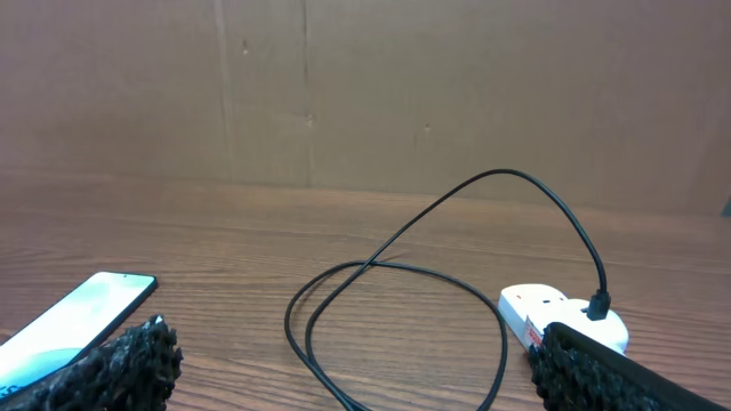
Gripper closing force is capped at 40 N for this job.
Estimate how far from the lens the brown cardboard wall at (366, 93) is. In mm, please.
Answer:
579 mm.
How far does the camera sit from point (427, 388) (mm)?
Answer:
292 mm.
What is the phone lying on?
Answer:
A brown wooden surface
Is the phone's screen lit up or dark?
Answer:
Lit up
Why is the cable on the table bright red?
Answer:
It isn't red; the cable is black.
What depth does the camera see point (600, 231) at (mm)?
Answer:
528 mm.
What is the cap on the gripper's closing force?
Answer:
40 N
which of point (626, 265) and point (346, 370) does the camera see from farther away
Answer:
Point (626, 265).
